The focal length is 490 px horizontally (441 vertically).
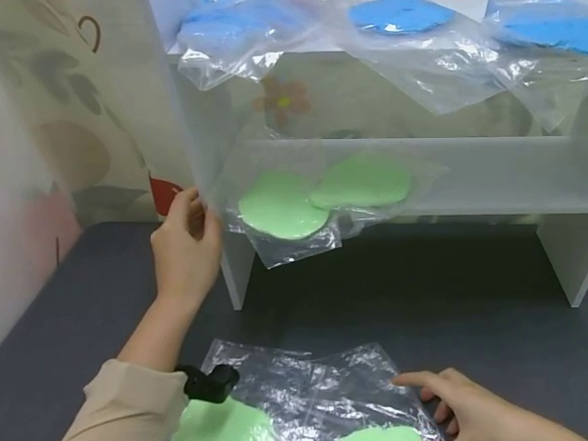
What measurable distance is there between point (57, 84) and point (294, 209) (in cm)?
43.6

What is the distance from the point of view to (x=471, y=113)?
61.3 centimetres

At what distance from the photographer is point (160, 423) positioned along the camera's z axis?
0.389m

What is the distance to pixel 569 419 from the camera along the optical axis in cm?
45.6

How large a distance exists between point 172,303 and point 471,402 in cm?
26.9

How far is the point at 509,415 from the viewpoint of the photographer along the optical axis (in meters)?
0.379

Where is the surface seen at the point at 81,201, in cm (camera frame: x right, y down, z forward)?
(-32.5, -3.3, 81.0)

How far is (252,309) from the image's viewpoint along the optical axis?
618 mm

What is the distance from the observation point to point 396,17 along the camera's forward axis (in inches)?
15.54

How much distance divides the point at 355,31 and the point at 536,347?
41.9 cm

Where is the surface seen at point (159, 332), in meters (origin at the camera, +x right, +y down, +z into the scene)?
(-0.107, 0.100, 0.421)

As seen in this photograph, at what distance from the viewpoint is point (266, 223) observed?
18.48 inches

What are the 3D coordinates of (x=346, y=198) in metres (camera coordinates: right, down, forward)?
(0.051, -0.024, 0.477)

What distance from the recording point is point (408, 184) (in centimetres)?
48.7

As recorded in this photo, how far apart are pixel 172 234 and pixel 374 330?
26.9 cm

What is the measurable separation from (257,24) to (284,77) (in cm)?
24.7

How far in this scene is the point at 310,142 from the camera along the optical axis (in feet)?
1.874

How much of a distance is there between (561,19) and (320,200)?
261 millimetres
